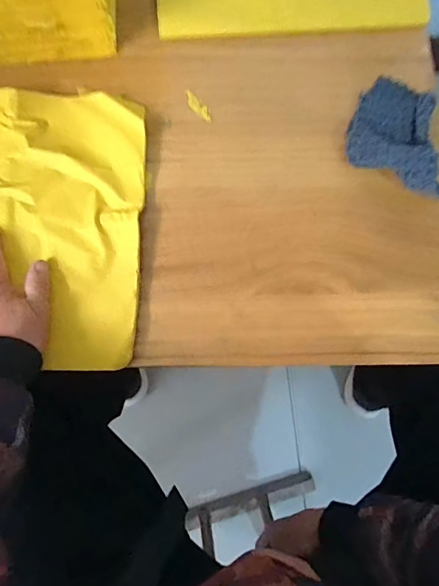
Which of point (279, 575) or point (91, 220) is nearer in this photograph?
point (279, 575)

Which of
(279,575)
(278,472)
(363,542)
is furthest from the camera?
(278,472)

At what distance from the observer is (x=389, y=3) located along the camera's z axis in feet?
1.55

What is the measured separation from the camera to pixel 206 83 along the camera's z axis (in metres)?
0.46

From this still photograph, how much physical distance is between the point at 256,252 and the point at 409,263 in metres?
0.16

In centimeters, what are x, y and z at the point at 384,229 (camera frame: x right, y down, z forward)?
(17.4, -6.8, 43.0)

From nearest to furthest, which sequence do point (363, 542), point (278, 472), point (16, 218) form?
point (363, 542), point (16, 218), point (278, 472)

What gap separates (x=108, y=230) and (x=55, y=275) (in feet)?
0.22

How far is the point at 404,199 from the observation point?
0.43 metres

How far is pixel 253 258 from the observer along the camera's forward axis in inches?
16.24

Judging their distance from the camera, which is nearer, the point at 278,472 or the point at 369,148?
the point at 369,148

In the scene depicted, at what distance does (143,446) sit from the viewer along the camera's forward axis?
31.89 inches

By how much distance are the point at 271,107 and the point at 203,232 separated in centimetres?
17.1

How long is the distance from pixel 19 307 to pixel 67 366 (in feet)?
0.22

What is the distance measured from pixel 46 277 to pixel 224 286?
174 millimetres

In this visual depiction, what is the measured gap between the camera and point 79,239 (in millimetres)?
420

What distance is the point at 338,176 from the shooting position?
1.441 ft

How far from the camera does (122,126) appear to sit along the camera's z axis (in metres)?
0.44

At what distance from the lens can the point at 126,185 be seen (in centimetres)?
42.7

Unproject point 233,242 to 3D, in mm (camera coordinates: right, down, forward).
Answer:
(14, -51, 414)

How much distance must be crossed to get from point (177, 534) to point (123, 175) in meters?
0.38

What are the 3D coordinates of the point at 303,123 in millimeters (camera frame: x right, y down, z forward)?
(94, -190, 450)

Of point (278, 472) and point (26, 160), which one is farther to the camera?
point (278, 472)
